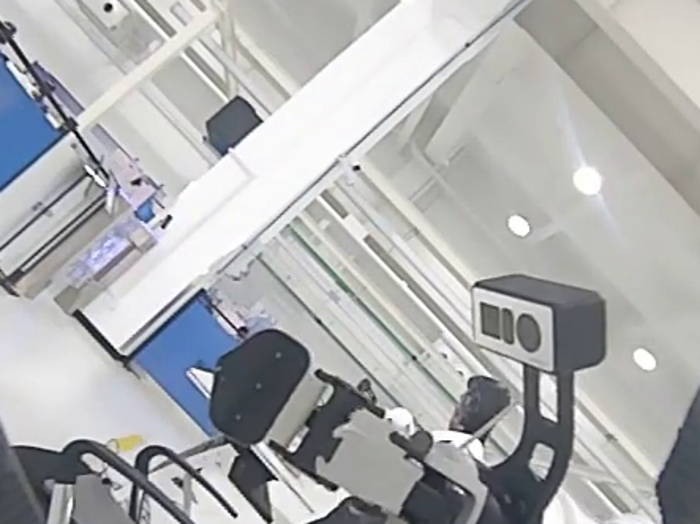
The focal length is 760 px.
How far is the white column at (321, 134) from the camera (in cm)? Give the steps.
Real span ≈ 51.8 cm
Edges: (288, 99), (348, 163)
Apparent span = sqrt((348 - 288)^2 + (163 - 99)^2) = 88 px
Depth = focal length * real span / apparent span = 760 * 51.8 / 88 = 447.4 cm
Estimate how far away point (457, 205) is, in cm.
623.0
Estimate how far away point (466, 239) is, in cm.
622.3
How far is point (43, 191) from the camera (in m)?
4.75
